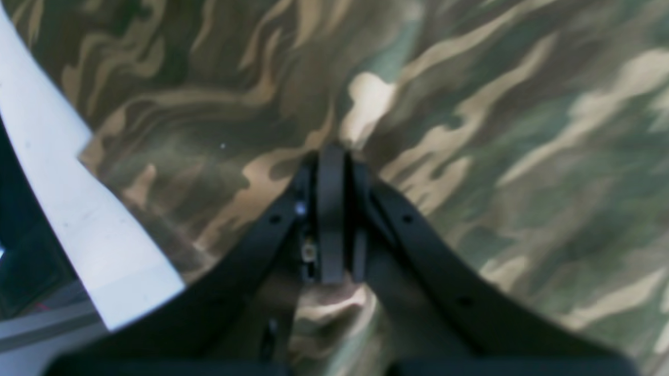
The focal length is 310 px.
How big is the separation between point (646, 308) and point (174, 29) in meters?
0.29

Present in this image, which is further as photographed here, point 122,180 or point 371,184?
point 122,180

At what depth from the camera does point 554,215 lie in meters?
0.15

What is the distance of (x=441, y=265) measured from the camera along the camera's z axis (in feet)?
0.21

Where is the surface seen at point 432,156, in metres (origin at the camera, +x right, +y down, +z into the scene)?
(0.052, -0.016, 0.163)

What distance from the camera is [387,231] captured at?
0.08m

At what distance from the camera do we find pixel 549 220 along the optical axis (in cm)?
15.2

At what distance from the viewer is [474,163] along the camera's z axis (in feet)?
0.53

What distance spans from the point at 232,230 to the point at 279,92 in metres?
0.08

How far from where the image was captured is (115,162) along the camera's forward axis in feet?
0.60

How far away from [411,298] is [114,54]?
0.22 m

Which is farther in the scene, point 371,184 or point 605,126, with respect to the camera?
point 605,126

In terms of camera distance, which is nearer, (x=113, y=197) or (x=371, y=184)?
(x=371, y=184)

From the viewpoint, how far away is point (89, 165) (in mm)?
189

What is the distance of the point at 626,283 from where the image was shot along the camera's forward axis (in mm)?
142

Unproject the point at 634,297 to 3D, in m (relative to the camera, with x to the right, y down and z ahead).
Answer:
(0.142, 0.052, 0.142)

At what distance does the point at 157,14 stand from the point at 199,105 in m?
0.07

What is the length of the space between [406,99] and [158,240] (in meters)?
0.16

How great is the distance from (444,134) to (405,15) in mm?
67

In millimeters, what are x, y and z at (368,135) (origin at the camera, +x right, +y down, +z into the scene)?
(18, -28, 168)

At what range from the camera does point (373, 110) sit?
0.17 m
